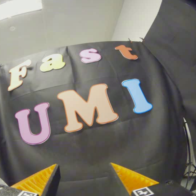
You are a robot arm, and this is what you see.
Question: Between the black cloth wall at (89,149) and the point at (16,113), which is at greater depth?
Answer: It's the point at (16,113).

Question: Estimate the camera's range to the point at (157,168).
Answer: Maybe 20.9 in.

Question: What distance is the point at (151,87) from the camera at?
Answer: Estimated at 32.6 in.

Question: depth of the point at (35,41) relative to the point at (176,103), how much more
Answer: Around 31.9 in deeper.

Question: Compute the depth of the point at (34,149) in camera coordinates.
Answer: About 22.5 in from the camera.

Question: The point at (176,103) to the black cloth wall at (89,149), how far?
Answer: Somewhere around 31.3 in.

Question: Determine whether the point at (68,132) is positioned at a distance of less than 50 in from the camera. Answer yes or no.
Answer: yes

